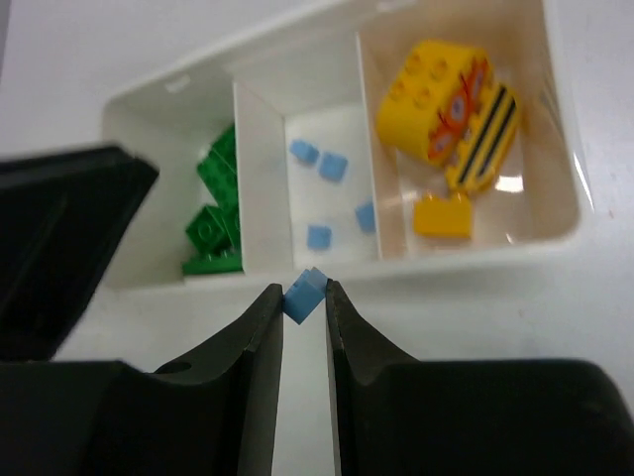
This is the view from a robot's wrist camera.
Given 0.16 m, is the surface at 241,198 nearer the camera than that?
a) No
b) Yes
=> a
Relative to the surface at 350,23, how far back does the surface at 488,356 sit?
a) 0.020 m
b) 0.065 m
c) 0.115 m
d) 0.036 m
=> d
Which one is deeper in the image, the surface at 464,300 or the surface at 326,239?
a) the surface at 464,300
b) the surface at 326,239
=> b
